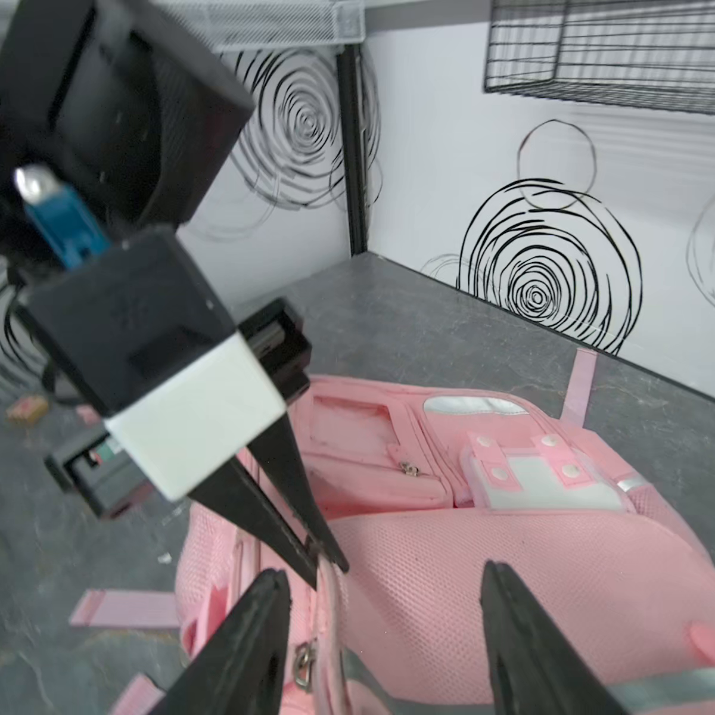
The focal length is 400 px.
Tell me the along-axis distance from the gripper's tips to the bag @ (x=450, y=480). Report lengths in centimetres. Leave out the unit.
15.8
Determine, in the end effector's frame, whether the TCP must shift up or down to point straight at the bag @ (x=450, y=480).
down
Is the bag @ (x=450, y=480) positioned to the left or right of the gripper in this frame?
right
